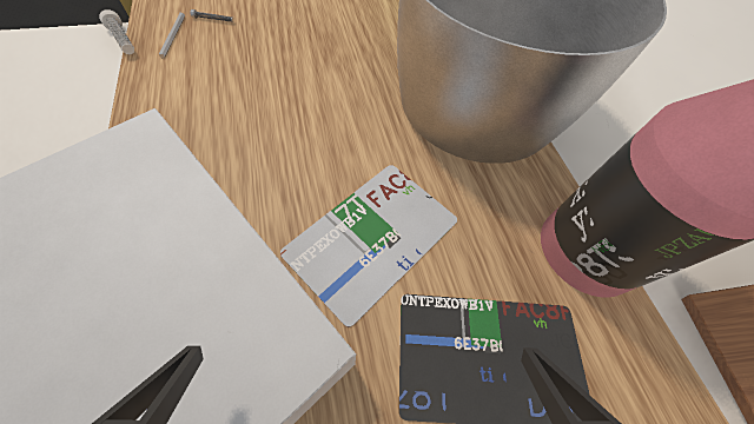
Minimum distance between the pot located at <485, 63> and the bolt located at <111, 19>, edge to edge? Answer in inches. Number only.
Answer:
7.3
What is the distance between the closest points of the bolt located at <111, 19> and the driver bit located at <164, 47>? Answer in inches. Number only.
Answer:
0.6
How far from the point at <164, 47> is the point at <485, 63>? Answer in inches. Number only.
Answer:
9.0
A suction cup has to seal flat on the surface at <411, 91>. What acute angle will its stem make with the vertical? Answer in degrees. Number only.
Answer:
81
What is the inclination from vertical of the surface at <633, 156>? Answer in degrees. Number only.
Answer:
1
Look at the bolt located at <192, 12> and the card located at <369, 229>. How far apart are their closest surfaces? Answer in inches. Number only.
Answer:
7.1
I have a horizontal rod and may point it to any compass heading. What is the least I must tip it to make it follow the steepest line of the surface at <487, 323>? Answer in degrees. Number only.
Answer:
0
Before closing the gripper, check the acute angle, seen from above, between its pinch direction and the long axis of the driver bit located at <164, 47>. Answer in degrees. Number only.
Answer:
90
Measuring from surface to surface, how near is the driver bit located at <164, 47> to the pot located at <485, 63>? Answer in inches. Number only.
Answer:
6.6
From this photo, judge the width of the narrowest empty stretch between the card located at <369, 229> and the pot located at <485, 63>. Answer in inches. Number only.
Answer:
1.2
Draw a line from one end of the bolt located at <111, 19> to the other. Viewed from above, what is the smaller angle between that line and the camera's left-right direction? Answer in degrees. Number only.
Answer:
54
